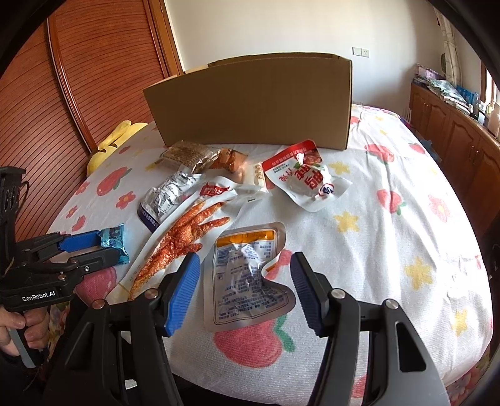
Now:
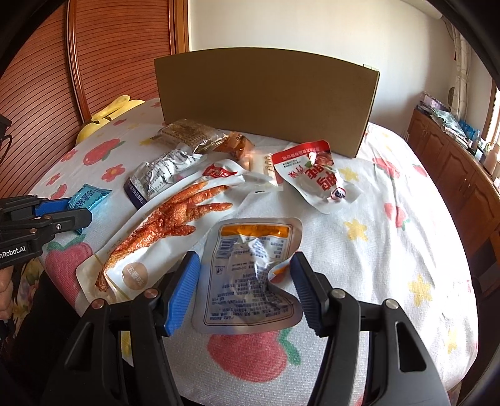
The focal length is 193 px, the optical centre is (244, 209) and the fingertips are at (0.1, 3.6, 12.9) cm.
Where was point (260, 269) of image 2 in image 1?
[254, 268]
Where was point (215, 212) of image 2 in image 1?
[216, 228]
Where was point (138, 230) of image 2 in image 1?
[154, 256]
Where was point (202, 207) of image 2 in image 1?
[204, 226]
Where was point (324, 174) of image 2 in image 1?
[311, 173]
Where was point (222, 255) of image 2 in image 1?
[221, 263]
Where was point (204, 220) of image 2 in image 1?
[208, 237]
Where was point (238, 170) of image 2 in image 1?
[230, 184]
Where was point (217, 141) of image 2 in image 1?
[213, 157]
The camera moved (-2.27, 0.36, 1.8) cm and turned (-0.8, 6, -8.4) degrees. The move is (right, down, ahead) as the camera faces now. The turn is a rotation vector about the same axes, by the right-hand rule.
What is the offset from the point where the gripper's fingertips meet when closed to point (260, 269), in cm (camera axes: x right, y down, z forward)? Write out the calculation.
In image 1: (254, 268)
Lens distortion: small
Corrected for the turn = (254, 268) rotated by (0.8, -6, 8.4) degrees = (225, 265)
Shift in x = 225 - 260 = -35 px
Pixels from centre = 225 - 244 = -19 px
Depth = (focal length * move right - pixels from centre * move ahead) / shift = (193 * (-2.27) - (-19) * 1.8) / (-35) = (-438.11 - (-34.2)) / (-35) = -403.91 / (-35) = 11.5 cm
Right of the camera = (x - centre x) * depth / focal length = (260 - 244) * 11.5 / 193 = 1.0 cm
Down from the camera = (y - centre y) * depth / focal length = (269 - 209) * 11.5 / 193 = 3.6 cm
From the fingertips = (right, down, depth) - fingertips = (1.0, 3.6, 11.5) - (0.1, 3.6, 12.9) = (0.9, 0.0, -1.4) cm
Between the fingers? yes
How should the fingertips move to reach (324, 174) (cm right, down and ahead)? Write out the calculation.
In image 1: (311, 173)
Lens distortion: too large to triangulate
Depth by eye: about 16.2 cm
Right of the camera: about 7.2 cm
Down from the camera: about -3.1 cm
From the fingertips = (right, down, depth) - fingertips = (7.2, -3.1, 16.2) - (0.1, 3.6, 12.9) = (7.1, -6.7, 3.3) cm
Between the fingers? no
